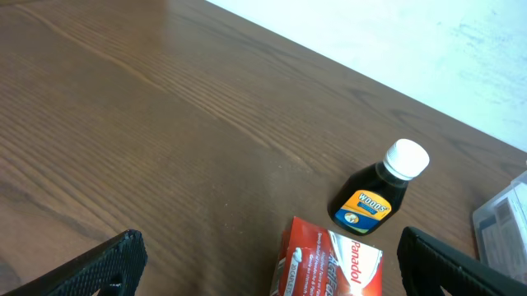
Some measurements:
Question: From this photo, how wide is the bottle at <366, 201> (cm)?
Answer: Around 4.5 centimetres across.

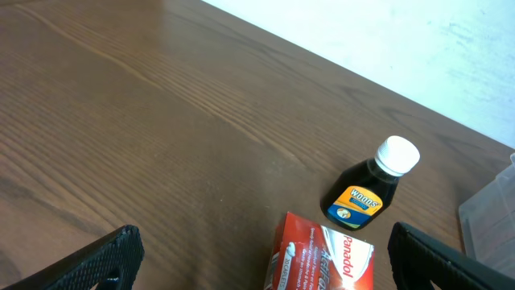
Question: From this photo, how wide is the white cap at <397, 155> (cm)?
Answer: Around 3.1 centimetres across.

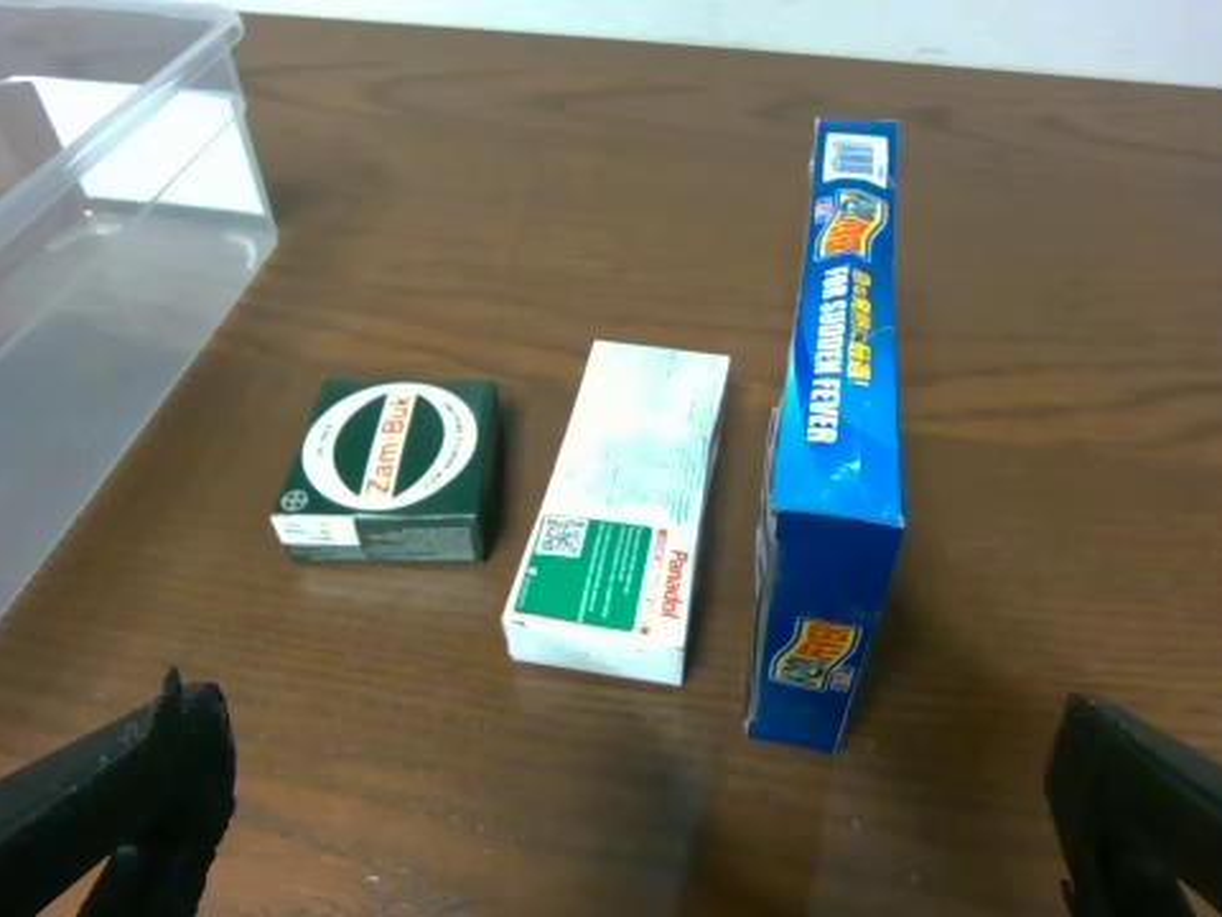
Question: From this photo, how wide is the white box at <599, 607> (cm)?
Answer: Around 4.8 centimetres across.

